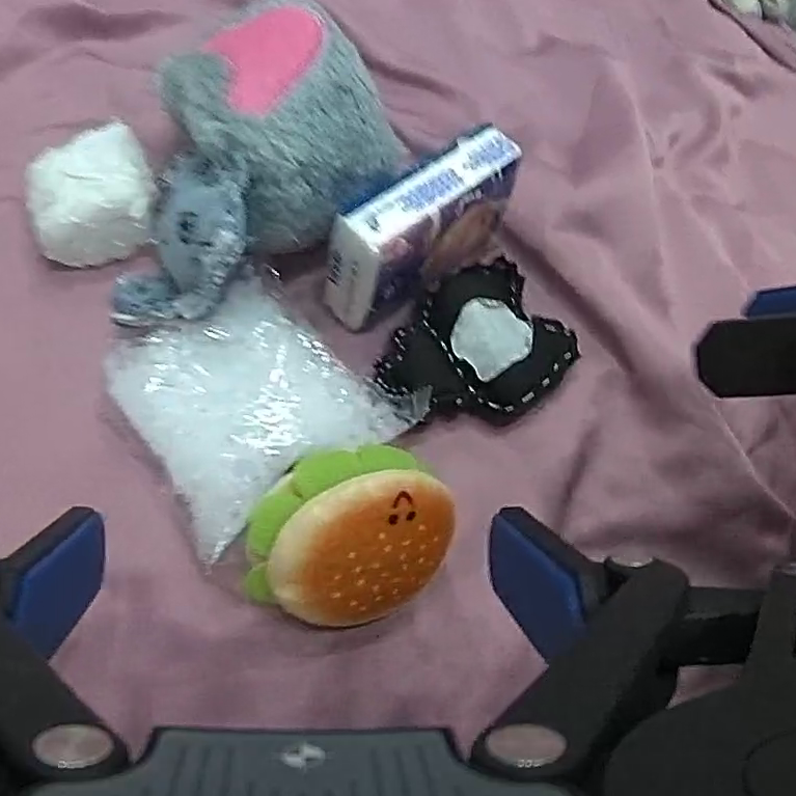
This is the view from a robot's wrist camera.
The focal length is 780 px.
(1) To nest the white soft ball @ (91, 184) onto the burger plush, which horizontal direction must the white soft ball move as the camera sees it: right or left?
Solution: right
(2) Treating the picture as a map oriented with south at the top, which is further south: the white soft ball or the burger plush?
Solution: the white soft ball
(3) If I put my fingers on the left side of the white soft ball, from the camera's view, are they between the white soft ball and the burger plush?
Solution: no
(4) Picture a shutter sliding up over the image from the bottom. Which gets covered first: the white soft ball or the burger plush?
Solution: the burger plush
